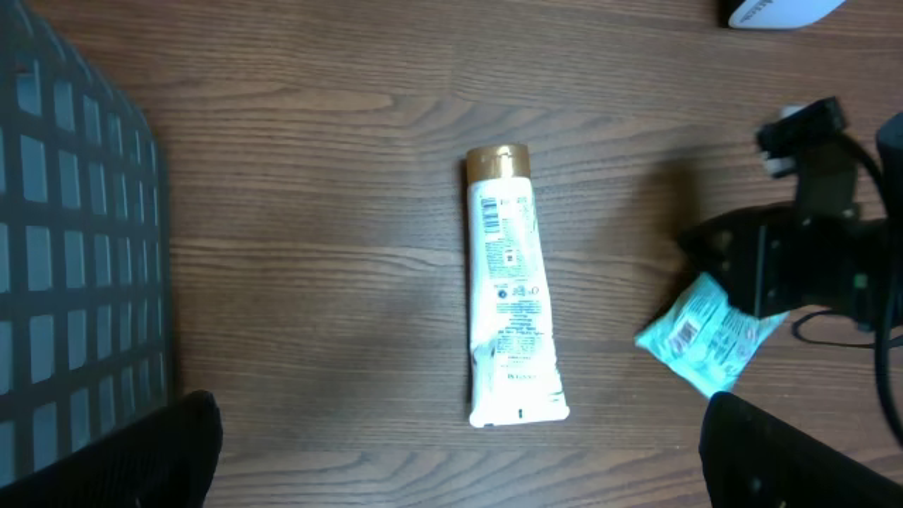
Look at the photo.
> What lateral offset separates the barcode label near (490, 206) from the gripper's fingertips, in cm? Just the number. Use signs: + is right.
+2.7
> Measure the gap from the fingertips to the gold cap. I need it in cm. Just the number.
25.9
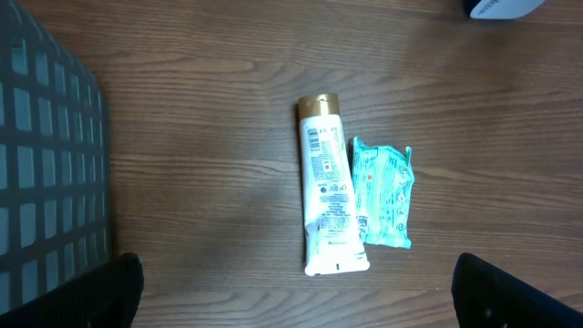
> What lateral offset separates the barcode label near (312, 132) from the gripper's fingertips, in cm? Just the number. Positive means right.
+2.3
> Measure the gap from the fingertips to the white tube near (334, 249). I need it in cm. Just the number.
25.7
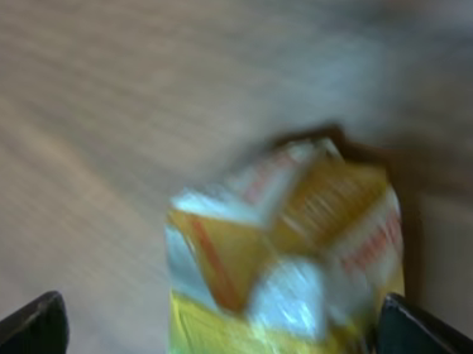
> What lateral offset separates the wrapper near (283, 234) from the gripper's fingertips, in cm? Just the number. Use signs: + is right.
+1.4
